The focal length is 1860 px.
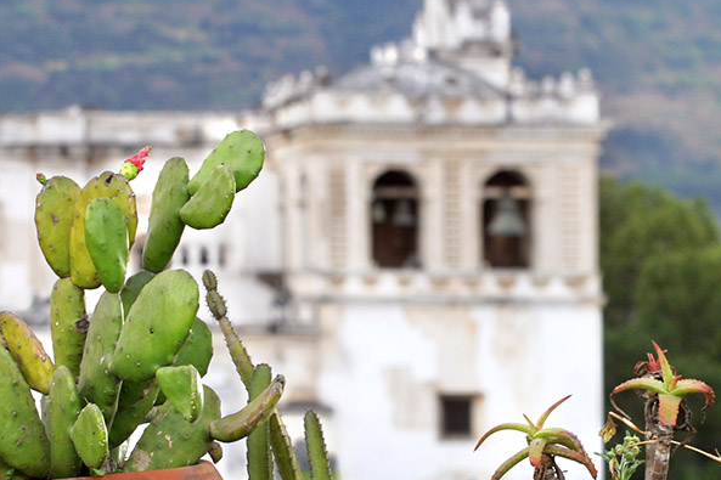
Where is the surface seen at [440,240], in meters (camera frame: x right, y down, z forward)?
(1.52, 0.00, 35.26)

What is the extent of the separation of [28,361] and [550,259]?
29092 mm

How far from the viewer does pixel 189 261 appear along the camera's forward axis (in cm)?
3359

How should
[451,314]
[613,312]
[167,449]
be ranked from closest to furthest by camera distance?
[167,449], [451,314], [613,312]

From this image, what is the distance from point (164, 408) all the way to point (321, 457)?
706mm

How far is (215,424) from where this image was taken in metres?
6.69

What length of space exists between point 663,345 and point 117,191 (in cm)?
4245

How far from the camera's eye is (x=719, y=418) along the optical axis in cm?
4838

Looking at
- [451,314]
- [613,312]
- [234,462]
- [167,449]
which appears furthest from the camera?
[613,312]

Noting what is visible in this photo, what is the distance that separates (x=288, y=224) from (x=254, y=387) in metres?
30.1

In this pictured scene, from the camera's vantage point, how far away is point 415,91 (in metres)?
35.6

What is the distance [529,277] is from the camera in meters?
35.1

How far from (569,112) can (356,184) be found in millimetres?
4312

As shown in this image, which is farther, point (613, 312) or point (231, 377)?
point (613, 312)

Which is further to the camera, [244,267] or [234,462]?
[244,267]

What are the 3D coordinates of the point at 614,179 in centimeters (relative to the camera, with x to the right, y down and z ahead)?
(868, -208, 6326)

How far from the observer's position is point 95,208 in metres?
6.56

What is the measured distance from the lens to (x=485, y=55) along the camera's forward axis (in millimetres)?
39543

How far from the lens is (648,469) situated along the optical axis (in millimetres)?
6607

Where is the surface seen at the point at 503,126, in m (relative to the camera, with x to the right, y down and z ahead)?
(2.72, -2.14, 35.19)

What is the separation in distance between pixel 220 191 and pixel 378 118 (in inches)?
1119

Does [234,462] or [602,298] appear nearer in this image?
[234,462]

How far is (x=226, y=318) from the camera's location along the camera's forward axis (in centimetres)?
729
